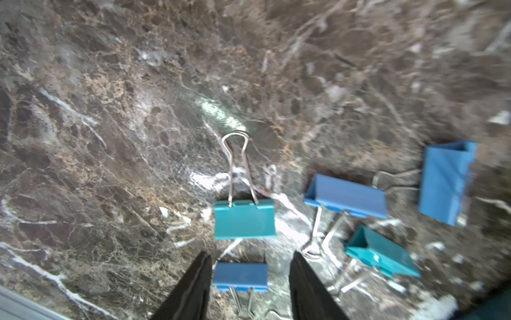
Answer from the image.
Input: If the picture were mirrored horizontally, on which side of the teal clip seen at x=245, y=218 would the blue clip seen at x=448, y=158 show up, left or right?
A: left
B: right
Output: A
Input: If motion from the blue clip seen at x=448, y=158's position to the teal clip seen at x=245, y=218's position continued one more equal step, would it end up to the left or right of the teal clip seen at x=245, y=218?
A: right
B: left
Output: B
Input: Which of the blue clip seen at x=448, y=158 or the teal clip seen at x=245, y=218 would a wiper moving upward from the image's bottom border reach sooner?
A: the teal clip
B: the blue clip
Output: A
